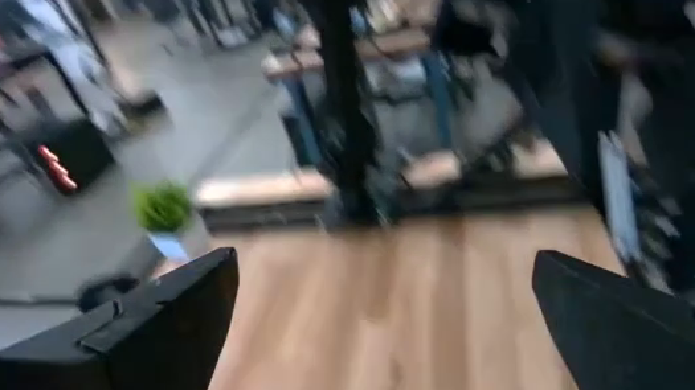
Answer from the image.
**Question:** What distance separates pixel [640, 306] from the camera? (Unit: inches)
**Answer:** 2.9

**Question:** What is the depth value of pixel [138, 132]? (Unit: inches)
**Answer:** 164.3

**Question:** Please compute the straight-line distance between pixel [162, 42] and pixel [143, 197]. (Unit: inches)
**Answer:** 214.7

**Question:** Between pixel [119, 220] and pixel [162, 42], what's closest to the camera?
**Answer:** pixel [119, 220]

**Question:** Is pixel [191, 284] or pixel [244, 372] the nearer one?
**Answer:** pixel [191, 284]

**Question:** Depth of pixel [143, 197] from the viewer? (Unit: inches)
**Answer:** 26.9

